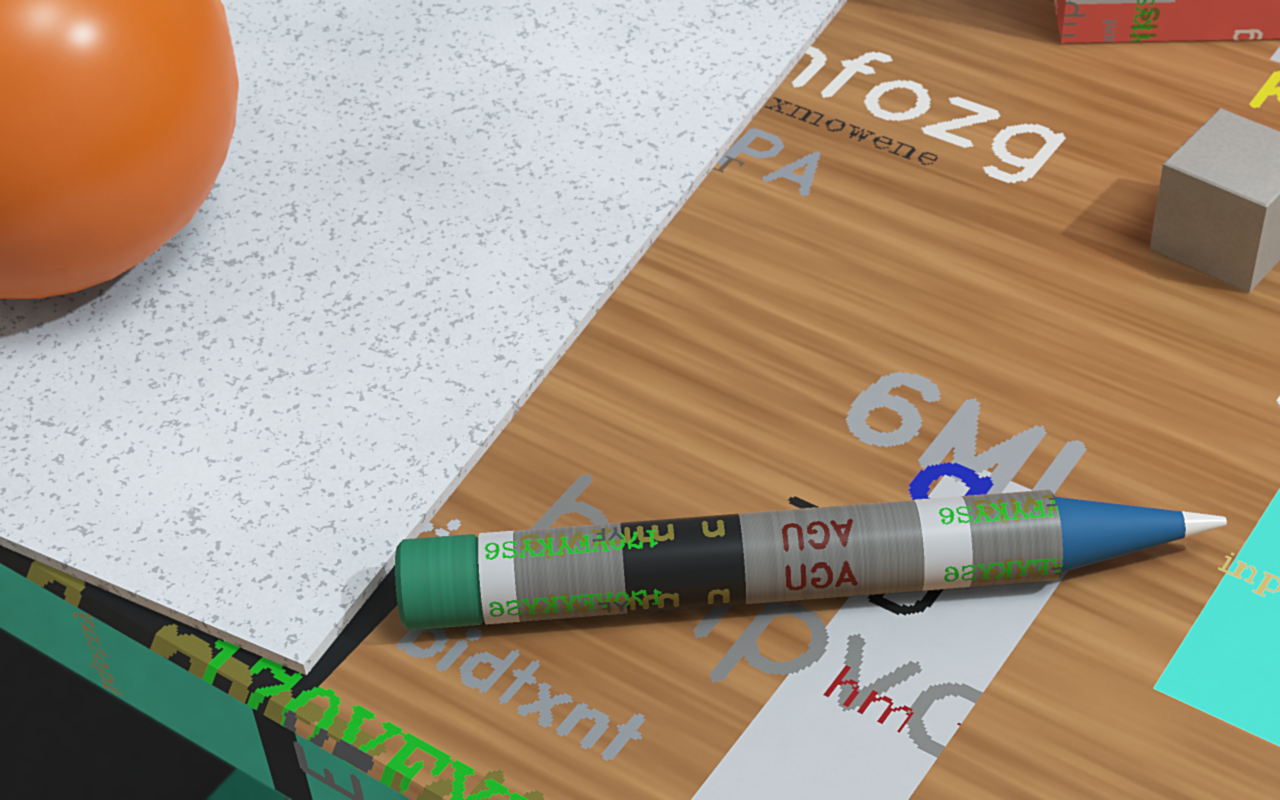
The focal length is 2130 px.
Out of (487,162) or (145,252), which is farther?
(487,162)

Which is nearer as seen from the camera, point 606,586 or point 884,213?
point 606,586

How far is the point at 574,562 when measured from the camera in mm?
347

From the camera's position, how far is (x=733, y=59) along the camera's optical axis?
464mm

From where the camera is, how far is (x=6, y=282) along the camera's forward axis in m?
0.390

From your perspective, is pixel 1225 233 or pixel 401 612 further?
pixel 1225 233

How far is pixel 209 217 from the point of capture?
434 mm

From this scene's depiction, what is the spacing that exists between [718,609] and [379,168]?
137 mm

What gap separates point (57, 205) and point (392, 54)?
11.5 centimetres

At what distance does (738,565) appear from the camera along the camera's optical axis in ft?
1.139

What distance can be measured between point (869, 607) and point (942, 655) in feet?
0.050

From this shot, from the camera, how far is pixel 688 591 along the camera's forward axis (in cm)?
34.8

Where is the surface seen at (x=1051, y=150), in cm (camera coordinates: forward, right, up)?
(44.1, 8.5, 5.2)

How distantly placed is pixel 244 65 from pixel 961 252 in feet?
0.544

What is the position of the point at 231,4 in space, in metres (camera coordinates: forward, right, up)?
(0.489, -0.094, 0.091)

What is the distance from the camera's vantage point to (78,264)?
15.34 inches

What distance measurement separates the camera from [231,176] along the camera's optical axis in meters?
0.443

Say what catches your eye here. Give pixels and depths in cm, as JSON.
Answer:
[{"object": "marker", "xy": [769, 556], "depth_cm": 34.7}]
